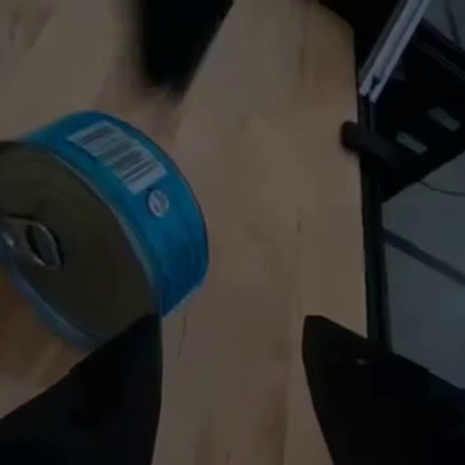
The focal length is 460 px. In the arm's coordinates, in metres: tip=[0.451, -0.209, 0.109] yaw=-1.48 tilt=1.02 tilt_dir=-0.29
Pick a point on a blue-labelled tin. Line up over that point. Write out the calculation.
Blue-labelled tin: pixel (90, 213)
Spot straight below the gripper: (93, 422)
Gap right in the picture ~ -0.035 m
Gap up in the picture ~ 0.038 m
Picture right, in the arm's axes = (cos(yaw), sin(yaw)) = (cos(-1.48), sin(-1.48)) = (0.091, -0.996)
Picture up, in the arm's axes = (-sin(yaw), cos(yaw)) = (0.996, 0.091)
Move = gap right * picture right + gap up * picture up = -0.035 * (0.091, -0.996) + 0.038 * (0.996, 0.091) = (0.035, 0.038) m
Goal = tip + move = (0.451, -0.209) + (0.035, 0.038) = (0.486, -0.171) m
Length of the move = sqrt(0.035**2 + 0.038**2) = 0.052 m
Lined up before the move (within 0.02 m)? 0.052 >= 0.02, so no
